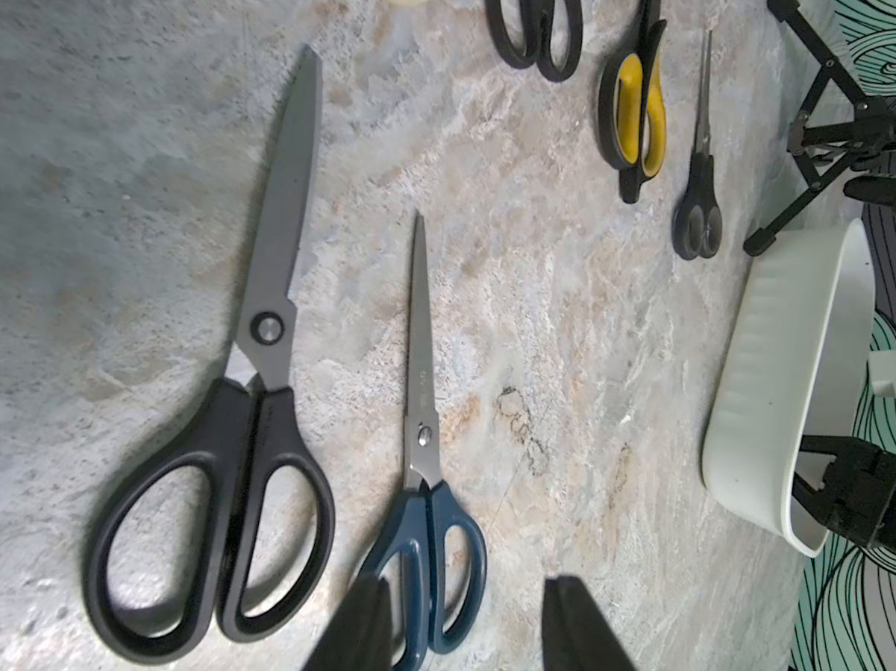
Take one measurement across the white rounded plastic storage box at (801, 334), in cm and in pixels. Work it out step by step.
True size ≈ 21.5 cm
Edges: (757, 523), (826, 228)
Size in pixels = √((826 − 757)² + (523 − 228)²) = 303 px
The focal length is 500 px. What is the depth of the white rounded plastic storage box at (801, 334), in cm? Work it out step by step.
Depth = focal length × true size / size in pixels = 500 × 21.5 / 303 = 35.5 cm
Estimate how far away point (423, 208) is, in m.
0.194
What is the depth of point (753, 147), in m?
0.407
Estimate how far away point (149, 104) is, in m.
0.132
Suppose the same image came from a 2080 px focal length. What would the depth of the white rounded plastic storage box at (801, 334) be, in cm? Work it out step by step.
Depth = focal length × true size / size in pixels = 2080 × 21.5 / 303 = 147.6 cm
